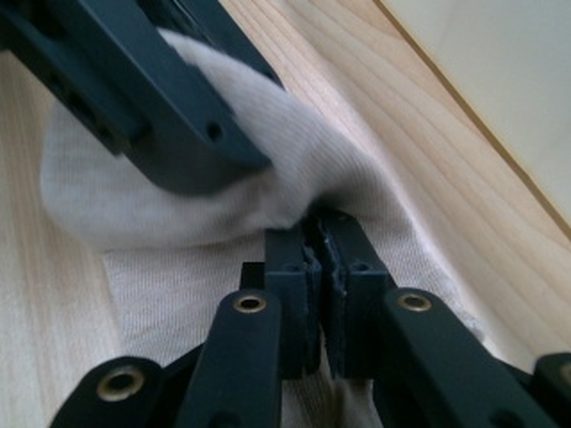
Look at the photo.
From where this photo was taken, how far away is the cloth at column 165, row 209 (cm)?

9.3 centimetres, roughly.

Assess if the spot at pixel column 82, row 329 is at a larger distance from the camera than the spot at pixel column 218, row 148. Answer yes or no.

Yes.

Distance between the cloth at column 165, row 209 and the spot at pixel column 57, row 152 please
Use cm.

The distance is about 2.7 centimetres.

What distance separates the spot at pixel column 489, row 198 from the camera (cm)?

It's roughly 13.2 centimetres from the lens.

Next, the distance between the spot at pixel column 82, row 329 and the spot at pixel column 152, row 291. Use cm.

approx 2.4 centimetres

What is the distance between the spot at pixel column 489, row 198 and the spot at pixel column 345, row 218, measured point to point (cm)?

Just about 6.9 centimetres.

